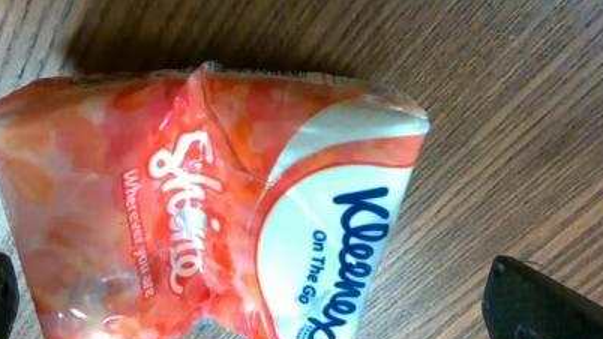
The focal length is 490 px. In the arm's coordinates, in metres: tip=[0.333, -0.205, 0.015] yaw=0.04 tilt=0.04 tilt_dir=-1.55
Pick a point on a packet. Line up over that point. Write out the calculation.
Packet: pixel (203, 185)
Where the gripper would land: (249, 278)
Gap right in the picture: about -0.008 m
Gap up in the picture: about 0.022 m
Picture right, in the arm's axes = (cos(yaw), sin(yaw)) = (cos(0.04), sin(0.04)) = (0.999, 0.040)
Picture up, in the arm's axes = (-sin(yaw), cos(yaw)) = (-0.040, 0.999)
Move = gap right * picture right + gap up * picture up = -0.008 * (0.999, 0.040) + 0.022 * (-0.040, 0.999) = (-0.009, 0.022) m
New position = tip + move = (0.333, -0.205) + (-0.009, 0.022) = (0.324, -0.183) m
Distance to move = sqrt((-0.009)^2 + 0.022^2) = 0.024 m
Lined up before moving (within 0.02 m)? 0.024 >= 0.02, so no
